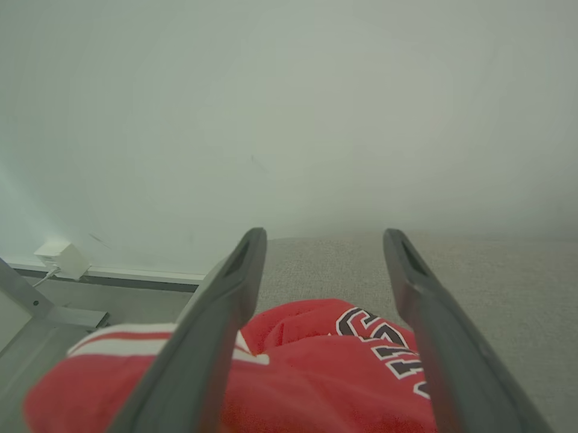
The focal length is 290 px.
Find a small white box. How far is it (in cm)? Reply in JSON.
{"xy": [58, 254], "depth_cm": 69.1}
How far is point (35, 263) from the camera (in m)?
0.722
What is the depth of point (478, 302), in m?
0.243
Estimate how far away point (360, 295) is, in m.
0.268
